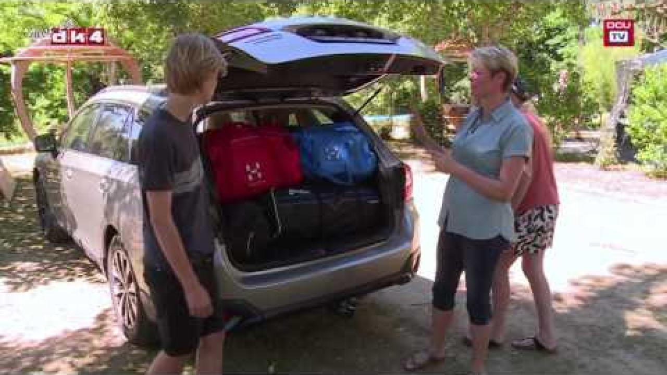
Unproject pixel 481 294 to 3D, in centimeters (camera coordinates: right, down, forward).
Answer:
(76, 55, 338)

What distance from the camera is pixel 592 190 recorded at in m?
9.59

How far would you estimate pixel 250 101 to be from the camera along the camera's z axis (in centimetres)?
401

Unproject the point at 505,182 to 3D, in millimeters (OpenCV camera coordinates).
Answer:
(826, -26, 3148)

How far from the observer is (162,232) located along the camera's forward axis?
2.46 metres

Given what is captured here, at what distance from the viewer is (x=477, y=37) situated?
51.5ft

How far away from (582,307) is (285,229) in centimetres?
242

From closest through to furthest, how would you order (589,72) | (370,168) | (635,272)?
(370,168), (635,272), (589,72)

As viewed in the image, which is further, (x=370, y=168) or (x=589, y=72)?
(x=589, y=72)

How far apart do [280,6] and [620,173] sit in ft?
27.4

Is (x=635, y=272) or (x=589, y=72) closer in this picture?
(x=635, y=272)

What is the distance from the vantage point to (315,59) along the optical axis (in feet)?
11.2

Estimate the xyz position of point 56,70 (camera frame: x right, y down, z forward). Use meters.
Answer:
(-8.67, -3.68, 20.55)

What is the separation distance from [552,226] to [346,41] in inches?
64.6

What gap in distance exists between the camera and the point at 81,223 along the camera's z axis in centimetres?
512

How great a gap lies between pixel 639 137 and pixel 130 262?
9566mm

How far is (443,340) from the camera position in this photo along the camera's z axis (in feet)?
12.6

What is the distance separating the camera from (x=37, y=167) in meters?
6.78

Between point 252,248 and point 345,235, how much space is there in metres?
0.64

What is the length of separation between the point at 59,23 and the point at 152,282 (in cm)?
1632

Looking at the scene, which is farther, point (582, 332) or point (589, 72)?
point (589, 72)

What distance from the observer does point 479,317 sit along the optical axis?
343cm

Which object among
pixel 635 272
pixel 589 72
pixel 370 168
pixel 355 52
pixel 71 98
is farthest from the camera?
pixel 589 72
